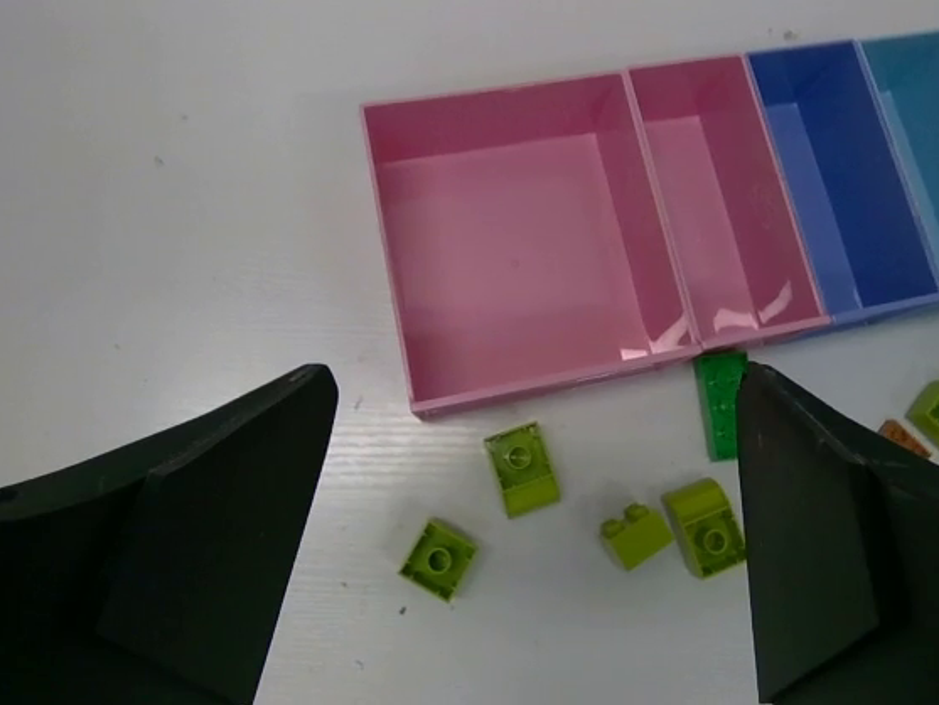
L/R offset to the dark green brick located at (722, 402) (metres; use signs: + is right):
+0.117
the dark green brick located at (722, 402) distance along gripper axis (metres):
0.129
